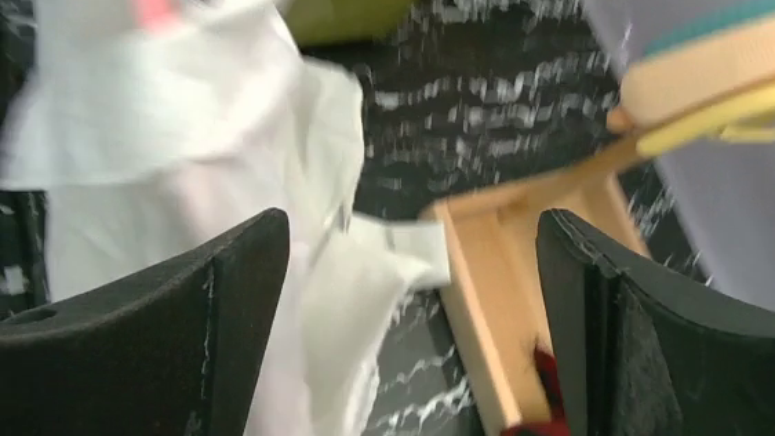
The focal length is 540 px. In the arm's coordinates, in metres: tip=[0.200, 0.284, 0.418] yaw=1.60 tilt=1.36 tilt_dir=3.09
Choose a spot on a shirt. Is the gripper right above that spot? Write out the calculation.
Shirt: at (178, 95)
Going straight down, the gripper lands at: (261, 361)
Offset right in the image ≈ -0.068 m
Offset up in the image ≈ 0.042 m
Image right, in the arm's axes = (cos(yaw), sin(yaw)) = (cos(1.60), sin(1.60)) = (-0.029, 1.000)
Image up, in the arm's axes = (-sin(yaw), cos(yaw)) = (-1.000, -0.029)
Move = offset right × image right + offset up × image up = -0.068 × (-0.029, 1.000) + 0.042 × (-1.000, -0.029) = (-0.040, -0.069) m
Target = tip + move = (0.200, 0.284) + (-0.040, -0.069) = (0.160, 0.215) m
Distance to move = √((-0.040)² + (-0.069)²) = 0.080 m
Lined up (within 0.02 m)? 0.080 ≥ 0.02, so no
